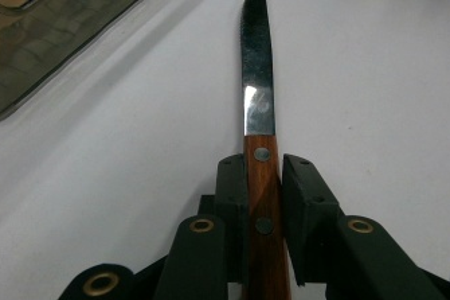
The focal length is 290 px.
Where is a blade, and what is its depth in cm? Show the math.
Position in the image: (255, 67)
Edges: (241, 68), (271, 66)
Apparent size = √((271 - 241)² + (68 - 66)²) = 30 px
True size ≈ 1.3 cm
Depth = focal length × true size / apparent size = 290 × 1.3 / 30 = 12.6 cm
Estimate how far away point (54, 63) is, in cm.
13.6
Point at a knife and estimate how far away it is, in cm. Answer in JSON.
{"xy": [266, 292], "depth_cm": 7.7}
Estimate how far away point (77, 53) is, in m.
0.145
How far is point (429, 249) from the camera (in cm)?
10.5
